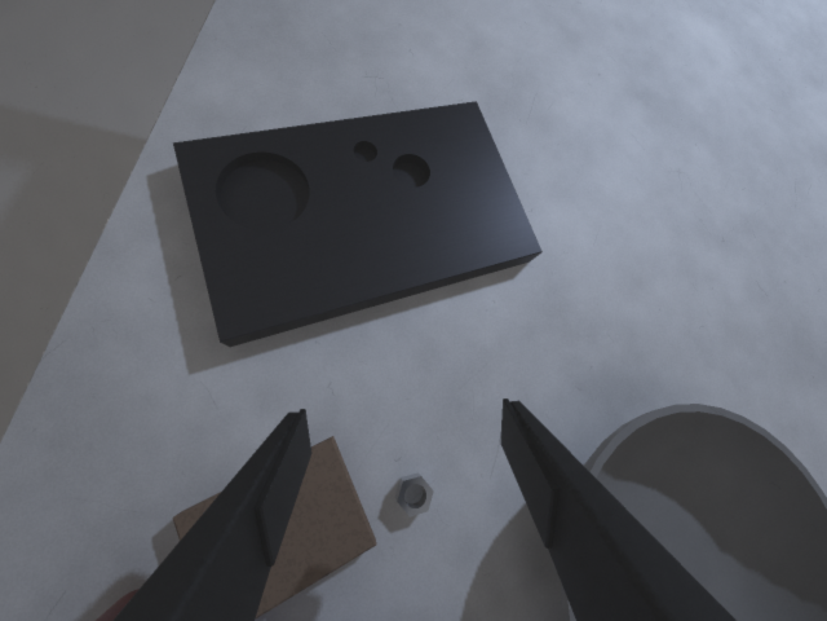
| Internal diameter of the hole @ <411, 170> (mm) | 18 |
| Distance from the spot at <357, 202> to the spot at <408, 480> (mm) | 118 |
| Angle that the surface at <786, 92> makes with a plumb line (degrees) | 90 |
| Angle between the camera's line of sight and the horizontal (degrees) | 72 |
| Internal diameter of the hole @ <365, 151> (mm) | 11 |
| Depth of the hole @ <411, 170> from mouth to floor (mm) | 6 |
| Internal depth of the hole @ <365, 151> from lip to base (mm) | 5 |
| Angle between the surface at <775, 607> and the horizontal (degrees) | 45 |
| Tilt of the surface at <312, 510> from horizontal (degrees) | 0 |
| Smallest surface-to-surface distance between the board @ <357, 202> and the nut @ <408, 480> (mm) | 71 |
